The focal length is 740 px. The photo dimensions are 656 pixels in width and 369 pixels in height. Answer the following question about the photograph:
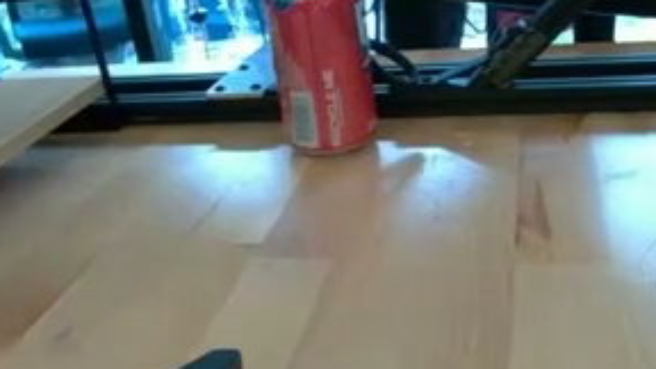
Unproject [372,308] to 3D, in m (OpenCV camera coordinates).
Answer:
(0.022, 0.060, 0.350)

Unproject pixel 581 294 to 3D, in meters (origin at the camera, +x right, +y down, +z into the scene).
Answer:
(0.120, 0.052, 0.336)

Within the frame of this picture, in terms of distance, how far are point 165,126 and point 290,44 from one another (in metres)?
0.173

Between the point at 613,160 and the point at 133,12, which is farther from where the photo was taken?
the point at 133,12

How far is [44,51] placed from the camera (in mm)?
2790

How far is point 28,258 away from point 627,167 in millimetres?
365

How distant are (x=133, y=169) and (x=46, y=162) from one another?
0.082 m

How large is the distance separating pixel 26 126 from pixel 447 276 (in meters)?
0.316

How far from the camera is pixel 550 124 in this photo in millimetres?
528

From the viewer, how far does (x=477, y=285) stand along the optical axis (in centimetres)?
35.6

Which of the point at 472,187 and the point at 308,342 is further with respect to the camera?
the point at 472,187

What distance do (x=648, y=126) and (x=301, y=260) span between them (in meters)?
0.271

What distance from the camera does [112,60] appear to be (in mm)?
2327

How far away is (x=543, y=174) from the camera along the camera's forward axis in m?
0.456

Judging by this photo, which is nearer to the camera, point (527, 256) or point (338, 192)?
point (527, 256)

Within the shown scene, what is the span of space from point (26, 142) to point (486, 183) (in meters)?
0.307

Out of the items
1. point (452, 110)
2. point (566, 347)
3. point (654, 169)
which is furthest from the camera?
point (452, 110)

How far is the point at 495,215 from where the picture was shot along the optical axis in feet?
1.364

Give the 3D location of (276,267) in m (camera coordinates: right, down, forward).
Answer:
(-0.027, 0.045, 0.396)

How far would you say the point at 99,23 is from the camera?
90.71 inches

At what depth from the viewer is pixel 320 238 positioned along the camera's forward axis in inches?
16.56

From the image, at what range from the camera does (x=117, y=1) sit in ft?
7.423

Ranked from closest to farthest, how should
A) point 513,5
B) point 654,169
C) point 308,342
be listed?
point 308,342, point 654,169, point 513,5
